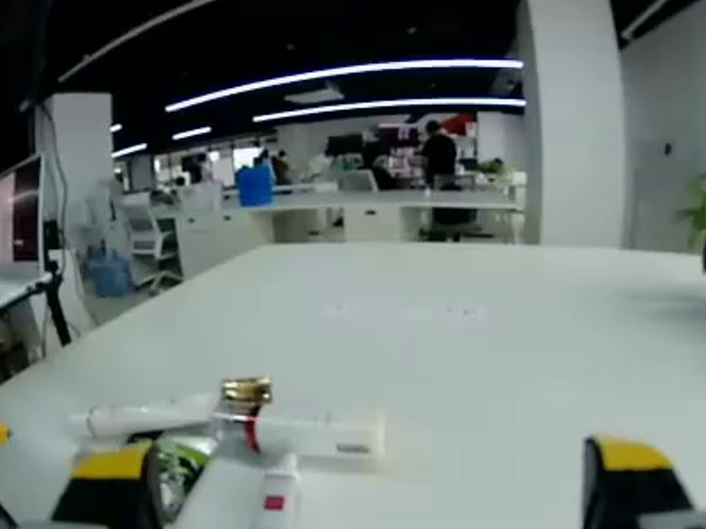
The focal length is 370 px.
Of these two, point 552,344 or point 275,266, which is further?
point 275,266

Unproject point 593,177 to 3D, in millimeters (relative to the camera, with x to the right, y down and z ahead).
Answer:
(1775, -672, 2280)

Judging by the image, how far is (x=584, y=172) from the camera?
90.24 inches

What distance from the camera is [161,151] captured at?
17.377 feet

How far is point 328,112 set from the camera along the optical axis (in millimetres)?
5537

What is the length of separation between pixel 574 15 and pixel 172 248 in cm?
401.0

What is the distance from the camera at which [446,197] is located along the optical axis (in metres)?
3.03

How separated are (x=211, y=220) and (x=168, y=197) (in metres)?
0.85

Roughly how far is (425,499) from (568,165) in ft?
8.95

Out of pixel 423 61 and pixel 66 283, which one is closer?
pixel 66 283

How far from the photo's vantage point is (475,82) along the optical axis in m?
5.11

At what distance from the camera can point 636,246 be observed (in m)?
2.63

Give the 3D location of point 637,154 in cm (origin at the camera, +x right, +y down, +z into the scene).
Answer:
(256.6, -104.6, 252.3)

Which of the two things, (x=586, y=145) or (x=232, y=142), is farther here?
(x=232, y=142)

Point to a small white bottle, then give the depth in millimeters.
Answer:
(275, 508), 219 millimeters

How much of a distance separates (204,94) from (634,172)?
5569 mm

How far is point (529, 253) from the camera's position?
996 millimetres

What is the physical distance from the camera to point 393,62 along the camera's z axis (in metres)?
4.40
